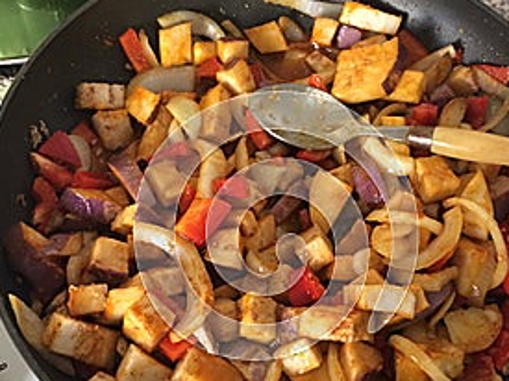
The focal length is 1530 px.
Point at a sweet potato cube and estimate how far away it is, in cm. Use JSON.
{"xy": [80, 341], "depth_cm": 80.4}
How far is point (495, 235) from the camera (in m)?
0.856
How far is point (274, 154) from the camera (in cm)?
89.3
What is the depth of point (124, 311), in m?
0.812
